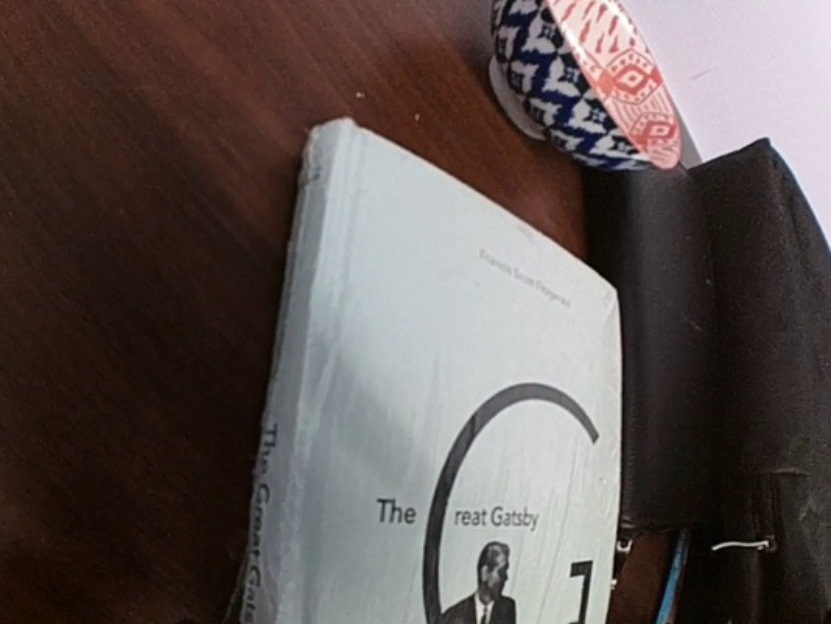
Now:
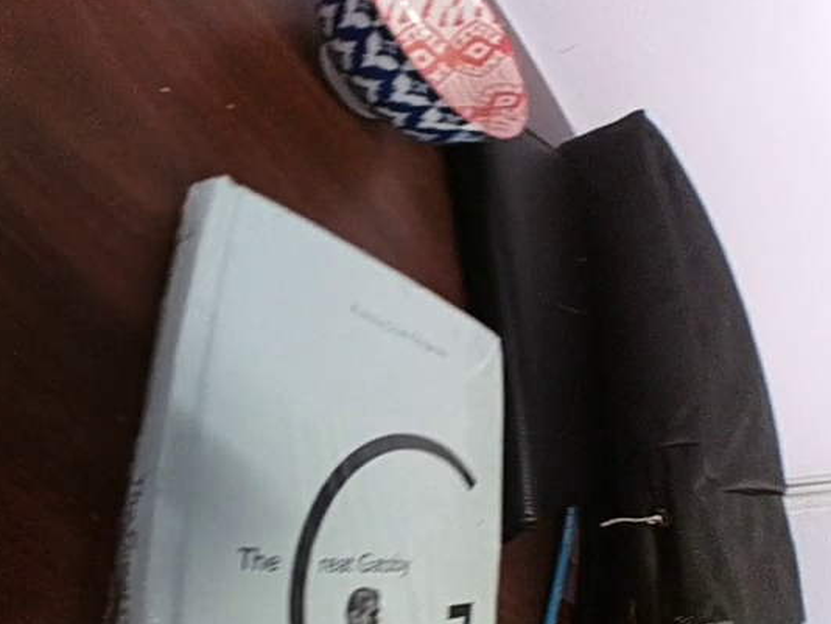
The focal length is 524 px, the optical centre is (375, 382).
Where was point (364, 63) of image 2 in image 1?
[545, 87]
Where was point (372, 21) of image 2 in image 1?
[557, 47]
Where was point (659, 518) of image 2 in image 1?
[766, 544]
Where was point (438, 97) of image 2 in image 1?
[614, 125]
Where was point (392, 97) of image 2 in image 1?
[570, 122]
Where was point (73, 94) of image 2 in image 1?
[278, 90]
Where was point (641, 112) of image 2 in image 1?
[766, 141]
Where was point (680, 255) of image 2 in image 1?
[803, 290]
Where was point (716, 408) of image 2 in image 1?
[827, 442]
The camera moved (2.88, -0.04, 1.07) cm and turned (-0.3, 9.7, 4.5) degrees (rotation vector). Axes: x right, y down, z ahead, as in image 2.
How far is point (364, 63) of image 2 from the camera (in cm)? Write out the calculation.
Match in image 1: (545, 87)
Lens distortion: too large to triangulate
Depth by eye ≈ 16.2 cm
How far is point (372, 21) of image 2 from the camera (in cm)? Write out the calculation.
Match in image 1: (557, 47)
Lens distortion: too large to triangulate
Depth by eye ≈ 14.6 cm
